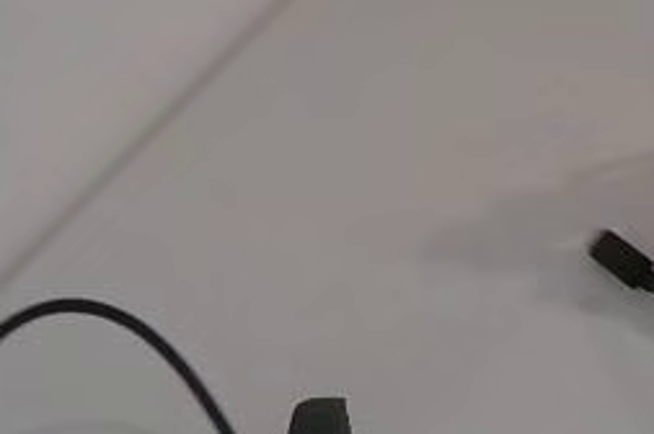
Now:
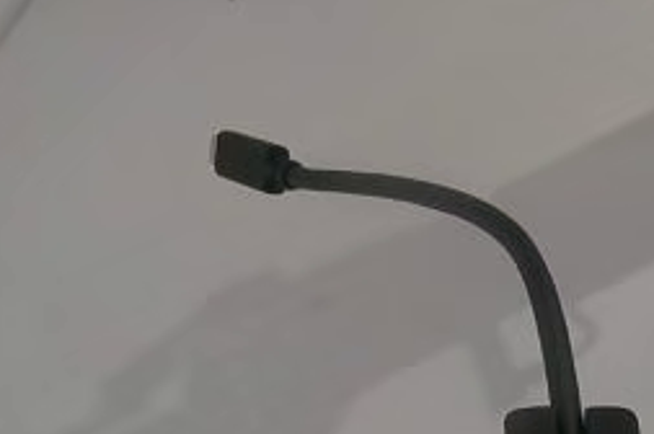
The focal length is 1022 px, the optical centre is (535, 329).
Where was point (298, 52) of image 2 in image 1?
[632, 29]
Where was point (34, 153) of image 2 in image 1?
[358, 69]
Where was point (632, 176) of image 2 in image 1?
out of view
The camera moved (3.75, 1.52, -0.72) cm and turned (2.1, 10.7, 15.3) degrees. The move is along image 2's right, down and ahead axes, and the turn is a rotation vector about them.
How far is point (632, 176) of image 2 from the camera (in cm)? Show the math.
Same point in image 1: out of view, so can't triangulate
Estimated depth ≈ 40.4 cm
